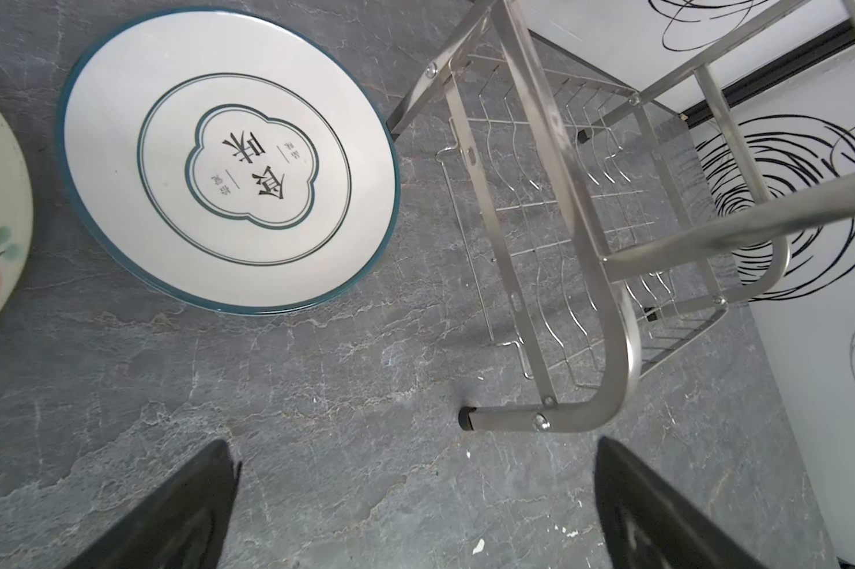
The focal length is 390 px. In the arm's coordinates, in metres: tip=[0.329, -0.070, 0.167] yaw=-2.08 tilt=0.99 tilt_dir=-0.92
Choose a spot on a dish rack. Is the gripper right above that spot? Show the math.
Dish rack: pixel (610, 289)
Going straight down, the gripper lands at: (265, 435)
Offset right in the picture ≈ 0.116 m
Offset up in the picture ≈ 0.059 m
Picture right, in the arm's axes = (cos(yaw), sin(yaw)) = (cos(-2.08), sin(-2.08)) = (-0.487, -0.873)
Picture up, in the arm's axes = (-sin(yaw), cos(yaw)) = (0.873, -0.487)
Move = offset right × picture right + offset up × picture up = 0.116 × (-0.487, -0.873) + 0.059 × (0.873, -0.487) = (-0.005, -0.130) m
Target = tip + move = (0.329, -0.070) + (-0.005, -0.130) = (0.324, -0.200) m
Distance to move = √((-0.005)² + (-0.130)²) = 0.130 m
Lined up (within 0.02 m)? 0.130 ≥ 0.02, so no
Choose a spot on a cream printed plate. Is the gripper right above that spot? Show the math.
Cream printed plate: pixel (226, 147)
Going straight down, the gripper lands at: (265, 435)
Offset right in the picture ≈ -0.050 m
Offset up in the picture ≈ 0.161 m
Picture right, in the arm's axes = (cos(yaw), sin(yaw)) = (cos(-2.08), sin(-2.08)) = (-0.487, -0.873)
Picture up, in the arm's axes = (-sin(yaw), cos(yaw)) = (0.873, -0.487)
Move = offset right × picture right + offset up × picture up = -0.050 × (-0.487, -0.873) + 0.161 × (0.873, -0.487) = (0.165, -0.035) m
Target = tip + move = (0.329, -0.070) + (0.165, -0.035) = (0.494, -0.105) m
Distance to move = √(0.165² + (-0.035)²) = 0.169 m
Lined up (within 0.02 m)? 0.169 ≥ 0.02, so no
